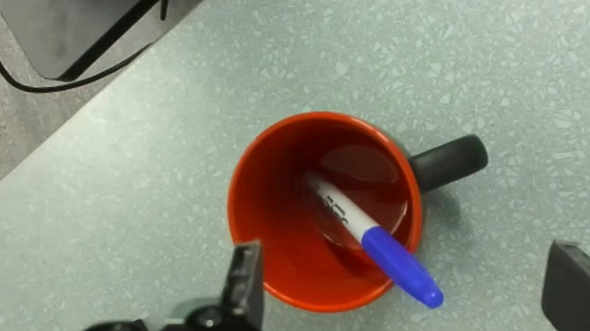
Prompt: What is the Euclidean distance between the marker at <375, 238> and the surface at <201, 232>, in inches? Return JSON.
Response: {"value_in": 6.3}

